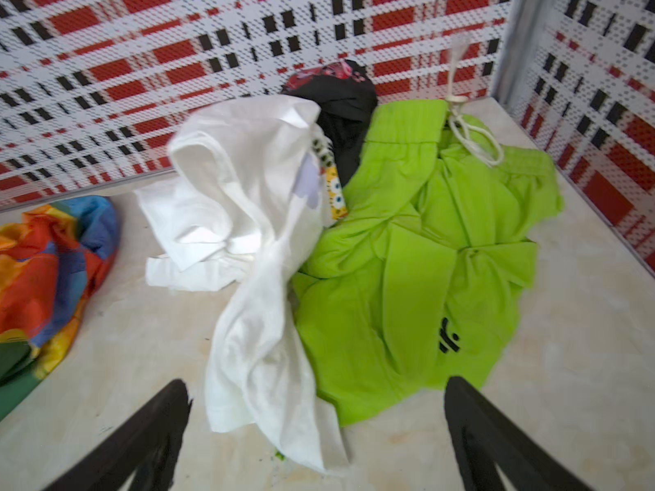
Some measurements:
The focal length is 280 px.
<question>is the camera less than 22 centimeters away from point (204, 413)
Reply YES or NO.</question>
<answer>NO.</answer>
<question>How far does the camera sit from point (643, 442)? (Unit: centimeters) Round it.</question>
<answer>23 centimeters or so.</answer>
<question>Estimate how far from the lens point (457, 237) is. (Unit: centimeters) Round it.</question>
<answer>Roughly 32 centimeters from the viewpoint.</answer>
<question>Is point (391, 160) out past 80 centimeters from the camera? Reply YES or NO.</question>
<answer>NO.</answer>
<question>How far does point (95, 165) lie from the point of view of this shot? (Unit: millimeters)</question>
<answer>Its depth is about 583 millimeters.</answer>
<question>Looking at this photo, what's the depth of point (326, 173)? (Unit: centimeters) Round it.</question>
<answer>Looks like 32 centimeters.</answer>
